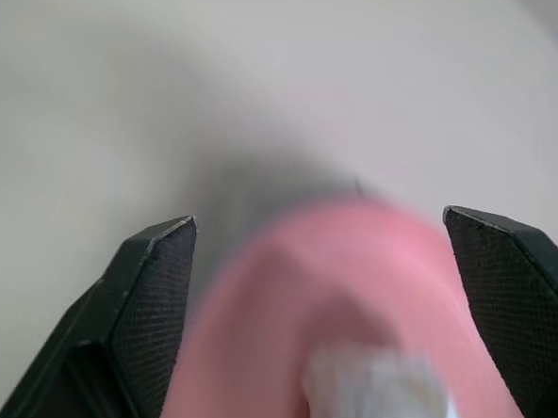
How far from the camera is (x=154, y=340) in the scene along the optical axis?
0.070 metres

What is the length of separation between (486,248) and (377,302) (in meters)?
0.108

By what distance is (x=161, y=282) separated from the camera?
0.074 meters

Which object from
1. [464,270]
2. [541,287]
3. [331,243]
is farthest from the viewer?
[331,243]

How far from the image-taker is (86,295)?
0.207ft

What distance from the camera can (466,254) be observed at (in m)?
0.090

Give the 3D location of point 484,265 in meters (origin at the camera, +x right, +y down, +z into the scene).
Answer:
(0.045, 0.013, 0.081)

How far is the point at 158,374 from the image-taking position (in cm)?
7.1

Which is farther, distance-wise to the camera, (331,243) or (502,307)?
(331,243)

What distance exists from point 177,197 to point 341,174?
98 mm

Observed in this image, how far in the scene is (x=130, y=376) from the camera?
61 millimetres

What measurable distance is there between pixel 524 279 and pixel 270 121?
0.546 ft

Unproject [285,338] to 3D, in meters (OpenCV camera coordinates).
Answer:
(0.003, 0.052, 0.151)

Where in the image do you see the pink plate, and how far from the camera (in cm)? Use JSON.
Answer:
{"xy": [334, 310], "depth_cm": 16.9}

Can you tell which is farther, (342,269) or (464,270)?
(342,269)

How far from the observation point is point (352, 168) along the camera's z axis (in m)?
0.226

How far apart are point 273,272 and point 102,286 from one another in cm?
9.8

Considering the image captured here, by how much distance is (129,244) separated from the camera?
0.242ft
